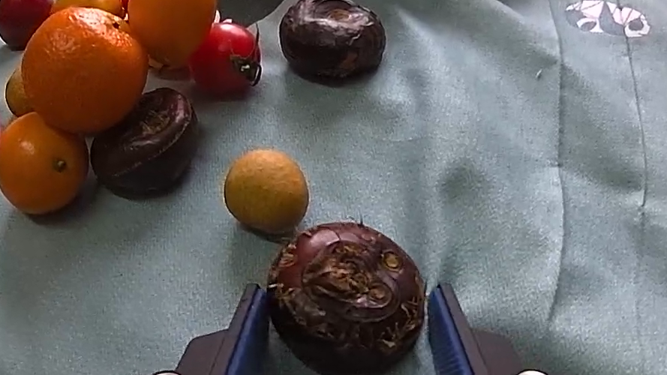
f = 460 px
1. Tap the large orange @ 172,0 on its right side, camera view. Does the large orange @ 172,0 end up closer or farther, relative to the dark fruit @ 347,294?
Farther.
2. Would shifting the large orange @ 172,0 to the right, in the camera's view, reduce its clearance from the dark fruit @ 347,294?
Yes.
